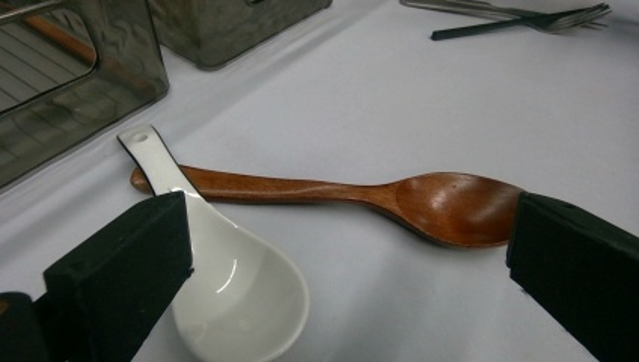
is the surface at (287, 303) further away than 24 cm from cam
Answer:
no
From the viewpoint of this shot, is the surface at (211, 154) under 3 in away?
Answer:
no
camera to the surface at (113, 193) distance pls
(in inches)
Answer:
5.8 in
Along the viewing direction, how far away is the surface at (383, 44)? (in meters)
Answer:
0.260 m
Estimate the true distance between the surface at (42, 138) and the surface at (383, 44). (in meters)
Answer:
0.227 m
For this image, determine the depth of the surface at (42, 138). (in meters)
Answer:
0.142 m
